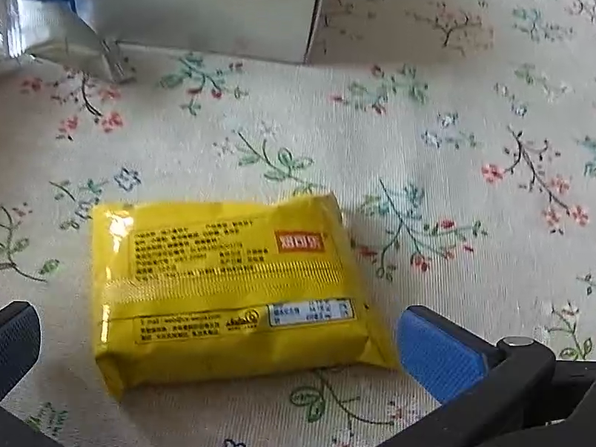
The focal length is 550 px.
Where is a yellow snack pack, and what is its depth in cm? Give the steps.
Pixel: (230, 291)
Opposite edges: (90, 304), (361, 273)
Size in the image = sqrt((361 - 90)**2 + (304 - 273)**2) = 273 px
Physical size ~ 7.9 cm
Distance from the camera = focal length * physical size / size in the image = 550 * 7.9 / 273 = 15.9 cm
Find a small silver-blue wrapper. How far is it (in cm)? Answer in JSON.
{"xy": [66, 35], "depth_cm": 21.7}
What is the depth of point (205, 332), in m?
0.141
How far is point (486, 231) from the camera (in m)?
0.192
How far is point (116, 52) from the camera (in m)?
0.245
